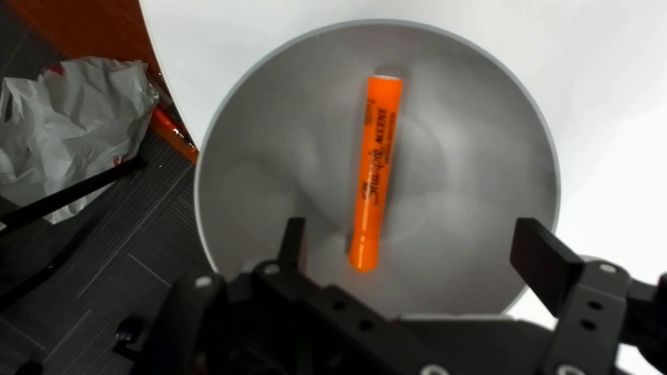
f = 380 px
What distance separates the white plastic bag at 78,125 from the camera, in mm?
755
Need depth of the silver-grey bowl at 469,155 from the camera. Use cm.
22.2
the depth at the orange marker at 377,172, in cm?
21.5
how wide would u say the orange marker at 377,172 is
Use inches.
0.7
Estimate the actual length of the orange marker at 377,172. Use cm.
11.7
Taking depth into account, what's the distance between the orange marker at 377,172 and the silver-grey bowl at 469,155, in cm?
5.6
